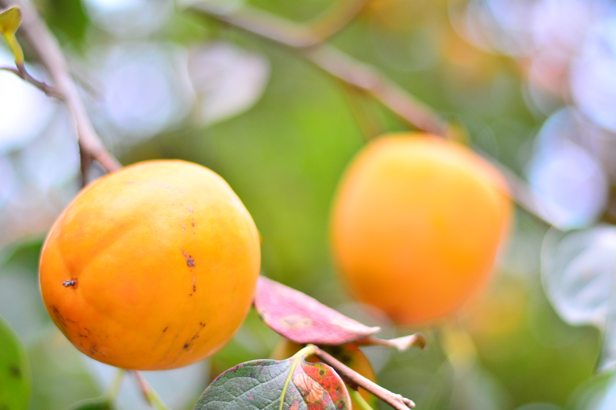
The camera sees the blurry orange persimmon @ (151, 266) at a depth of 7 in.
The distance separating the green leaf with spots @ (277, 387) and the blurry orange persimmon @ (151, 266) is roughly 2 in.
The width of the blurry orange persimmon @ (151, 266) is 3 in.
